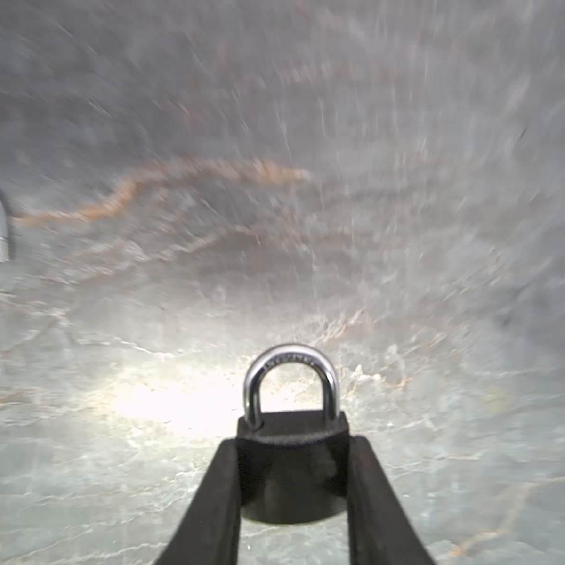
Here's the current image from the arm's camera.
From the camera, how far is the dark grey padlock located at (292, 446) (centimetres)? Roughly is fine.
9 centimetres.
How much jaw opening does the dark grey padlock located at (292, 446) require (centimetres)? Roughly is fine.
3 centimetres.
